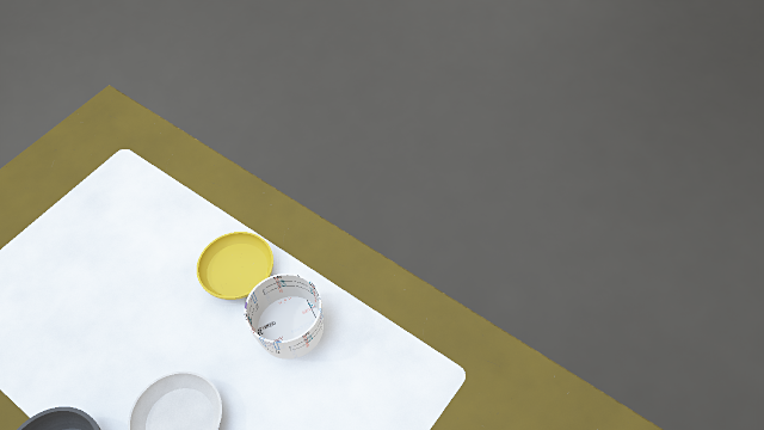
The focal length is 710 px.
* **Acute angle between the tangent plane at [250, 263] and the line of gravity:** 90 deg
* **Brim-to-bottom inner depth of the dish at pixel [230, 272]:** 1.0 centimetres
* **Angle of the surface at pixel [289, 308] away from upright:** 90 deg
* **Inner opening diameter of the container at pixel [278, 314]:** 5.8 centimetres
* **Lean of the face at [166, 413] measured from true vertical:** 90 deg
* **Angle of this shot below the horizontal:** 55 deg
